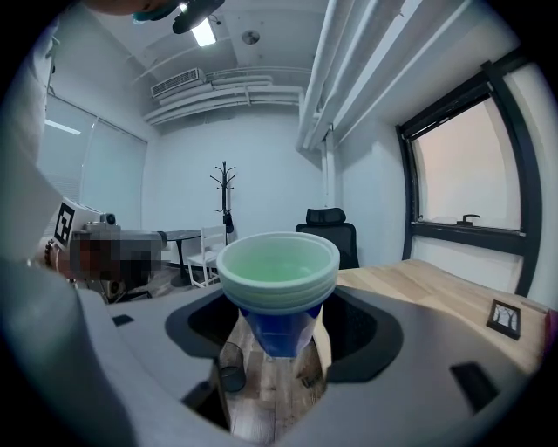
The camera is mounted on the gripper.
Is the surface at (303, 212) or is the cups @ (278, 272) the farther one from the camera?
The surface at (303, 212)
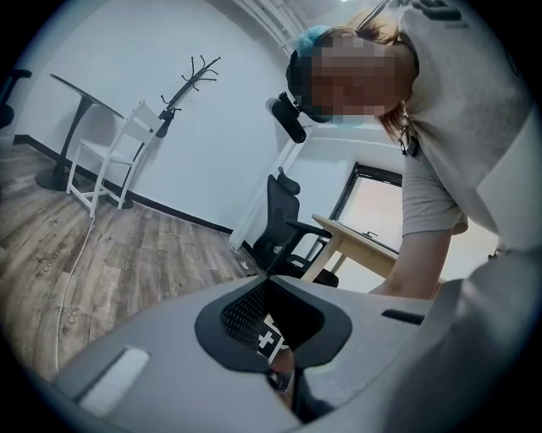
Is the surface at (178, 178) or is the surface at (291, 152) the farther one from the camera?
The surface at (291, 152)
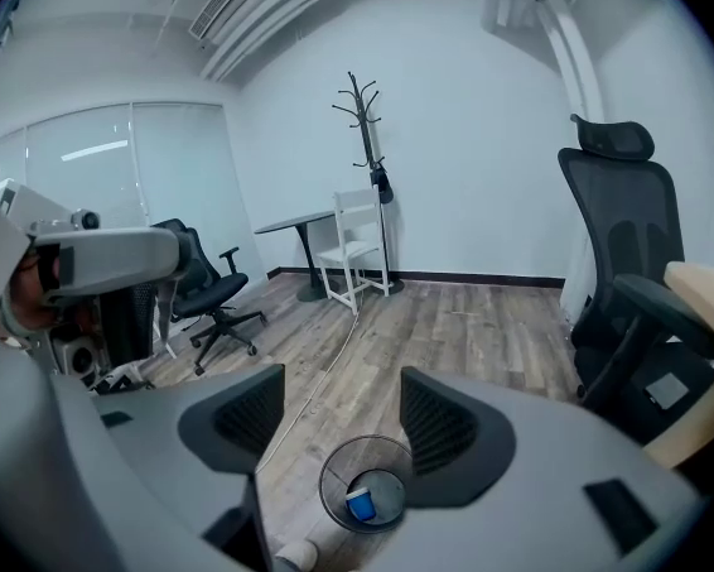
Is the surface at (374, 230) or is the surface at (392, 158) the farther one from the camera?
The surface at (374, 230)
